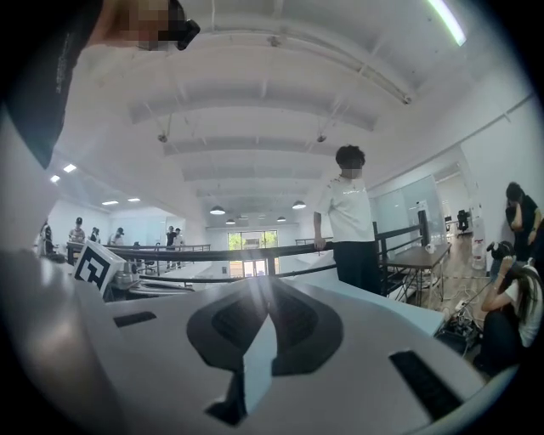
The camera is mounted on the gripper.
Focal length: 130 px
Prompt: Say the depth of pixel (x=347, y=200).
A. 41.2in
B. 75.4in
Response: A

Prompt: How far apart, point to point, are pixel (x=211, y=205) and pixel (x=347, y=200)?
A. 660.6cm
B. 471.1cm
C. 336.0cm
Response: A

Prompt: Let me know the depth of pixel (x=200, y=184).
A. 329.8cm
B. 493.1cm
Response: B

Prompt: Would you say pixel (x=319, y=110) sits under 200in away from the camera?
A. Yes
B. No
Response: A

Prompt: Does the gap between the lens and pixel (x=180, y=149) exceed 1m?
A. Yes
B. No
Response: A

